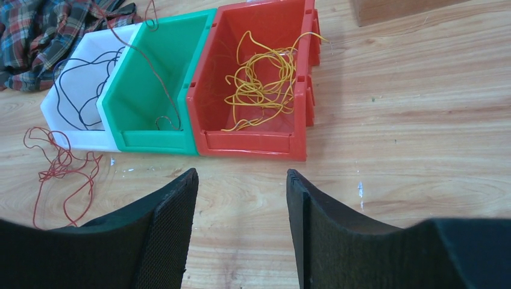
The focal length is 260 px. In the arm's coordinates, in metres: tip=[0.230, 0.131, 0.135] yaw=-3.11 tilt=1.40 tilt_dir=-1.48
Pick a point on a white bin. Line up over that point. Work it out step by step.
White bin: at (72, 138)
Going straight down, the gripper lands at: (289, 224)
Offset right in the picture ≈ -0.292 m
Offset up in the picture ≈ 0.128 m
Picture right, in the arm's axes = (cos(yaw), sin(yaw)) = (cos(-3.11), sin(-3.11)) = (-1.000, -0.032)
Picture up, in the arm's axes = (-sin(yaw), cos(yaw)) = (0.032, -1.000)
Move = offset right · picture right + offset up · picture up = -0.292 · (-1.000, -0.032) + 0.128 · (0.032, -1.000) = (0.296, -0.119) m
Target = tip + move = (0.230, 0.131) + (0.296, -0.119) = (0.526, 0.012) m
Distance to move = √(0.296² + (-0.119)²) = 0.319 m
Lined up already (within 0.02 m)? 0.319 ≥ 0.02, so no
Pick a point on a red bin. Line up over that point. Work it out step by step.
Red bin: at (253, 144)
Going straight down, the gripper lands at: (289, 224)
Offset right in the picture ≈ -0.024 m
Offset up in the picture ≈ 0.073 m
Picture right, in the arm's axes = (cos(yaw), sin(yaw)) = (cos(-3.11), sin(-3.11)) = (-1.000, -0.032)
Picture up, in the arm's axes = (-sin(yaw), cos(yaw)) = (0.032, -1.000)
Move = offset right · picture right + offset up · picture up = -0.024 · (-1.000, -0.032) + 0.073 · (0.032, -1.000) = (0.026, -0.072) m
Target = tip + move = (0.230, 0.131) + (0.026, -0.072) = (0.256, 0.059) m
Distance to move = √(0.026² + (-0.072)²) = 0.077 m
Lined up already (within 0.02 m)? 0.077 ≥ 0.02, so no
